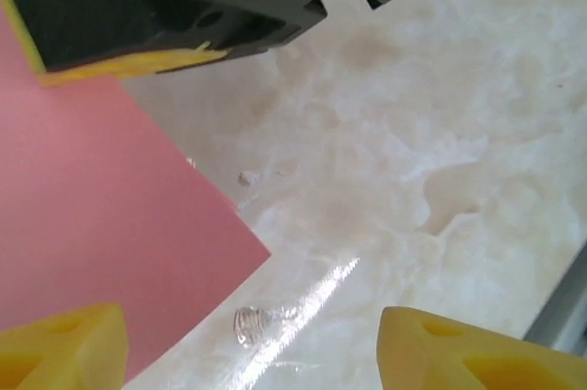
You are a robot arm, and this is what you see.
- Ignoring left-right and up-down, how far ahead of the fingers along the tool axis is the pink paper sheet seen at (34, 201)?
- 2.8 in.
